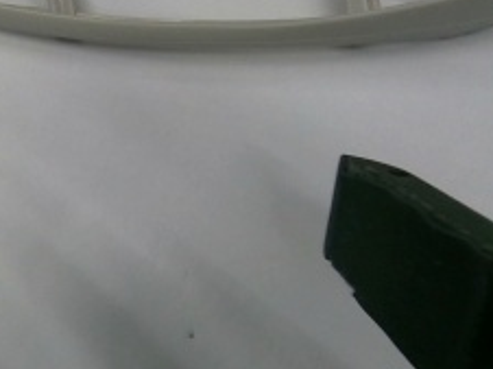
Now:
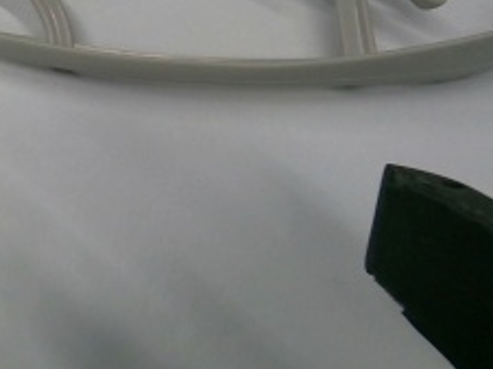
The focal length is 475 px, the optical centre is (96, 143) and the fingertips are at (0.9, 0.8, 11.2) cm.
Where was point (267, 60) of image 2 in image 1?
[269, 21]
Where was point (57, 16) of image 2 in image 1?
out of view
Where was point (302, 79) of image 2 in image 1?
[304, 40]
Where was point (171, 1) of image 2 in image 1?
out of view
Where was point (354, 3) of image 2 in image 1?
out of view
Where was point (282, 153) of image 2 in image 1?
[285, 115]
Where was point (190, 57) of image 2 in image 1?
[193, 21]
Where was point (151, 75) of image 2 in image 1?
[154, 41]
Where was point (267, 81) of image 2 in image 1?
[269, 43]
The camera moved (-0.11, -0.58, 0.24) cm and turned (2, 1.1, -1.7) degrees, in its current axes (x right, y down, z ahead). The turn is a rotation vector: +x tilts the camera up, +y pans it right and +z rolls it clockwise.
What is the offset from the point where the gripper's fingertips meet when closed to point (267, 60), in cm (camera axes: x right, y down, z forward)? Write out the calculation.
In image 1: (269, 21)
Lens distortion: small
Corrected for the turn = (269, 21) rotated by (-2, -1.1, 1.7) degrees = (261, 44)
Disparity in y = 44 - 60 = -16 px
Pixels from centre = 44 - 143 = -99 px
Depth = (focal length · move down - pixels from centre · move ahead) / disparity = (475 · (-0.58) - (-99) · 0.24) / (-16) = (-275.5 - (-23.76)) / (-16) = -251.74 / (-16) = 15.7 cm
Right of the camera = (x - centre x) · depth / focal length = (267 - 96) · 15.7 / 475 = 5.7 cm
Down from the camera = (y - centre y) · depth / focal length = (60 - 143) · 15.7 / 475 = -2.7 cm
From the fingertips = (right, down, depth) - fingertips = (5.7, -2.7, 15.7) - (0.9, 0.8, 11.2) = (4.8, -3.5, 4.5) cm
Between the fingers? no
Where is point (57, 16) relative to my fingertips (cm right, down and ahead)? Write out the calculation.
In image 1: out of view, so can't triangulate
Estimated depth ≈ 17.7 cm
Right of the camera = (x - centre x) · depth / focal length = (57 - 96) · 17.7 / 475 = -1.5 cm
Down from the camera = (y - centre y) · depth / focal length = (16 - 143) · 17.7 / 475 = -4.7 cm
From the fingertips = (right, down, depth) - fingertips = (-1.5, -4.7, 17.7) - (0.9, 0.8, 11.2) = (-2.4, -5.5, 6.5) cm
Between the fingers? no
